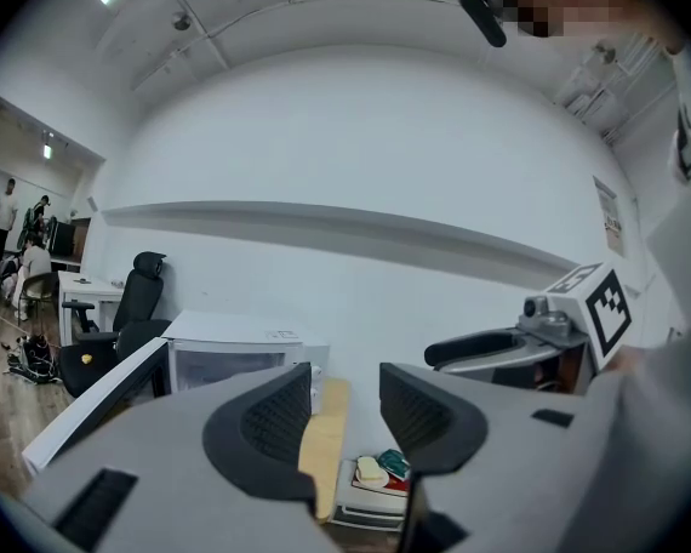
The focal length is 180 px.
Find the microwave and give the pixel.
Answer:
(232,353)

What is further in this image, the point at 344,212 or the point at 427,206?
the point at 344,212

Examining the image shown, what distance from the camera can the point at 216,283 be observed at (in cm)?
95.4

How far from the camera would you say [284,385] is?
88 millimetres

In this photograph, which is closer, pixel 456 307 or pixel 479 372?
pixel 479 372

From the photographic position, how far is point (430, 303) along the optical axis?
81.8 cm

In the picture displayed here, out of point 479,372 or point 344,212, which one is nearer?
point 479,372

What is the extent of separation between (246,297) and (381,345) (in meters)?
0.744

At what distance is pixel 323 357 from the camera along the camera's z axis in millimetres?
522

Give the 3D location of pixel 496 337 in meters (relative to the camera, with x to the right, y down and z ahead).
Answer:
(0.163, 0.067, 0.159)

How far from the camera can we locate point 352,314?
2.806ft

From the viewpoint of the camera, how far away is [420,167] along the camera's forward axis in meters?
0.678

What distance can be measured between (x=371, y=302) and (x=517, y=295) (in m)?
0.803

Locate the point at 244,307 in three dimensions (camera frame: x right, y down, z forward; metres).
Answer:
(-0.554, 0.171, 0.922)

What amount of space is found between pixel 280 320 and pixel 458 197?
892mm

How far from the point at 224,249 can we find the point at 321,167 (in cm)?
72.6

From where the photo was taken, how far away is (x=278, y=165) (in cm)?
76.8

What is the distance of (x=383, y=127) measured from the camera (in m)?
0.698
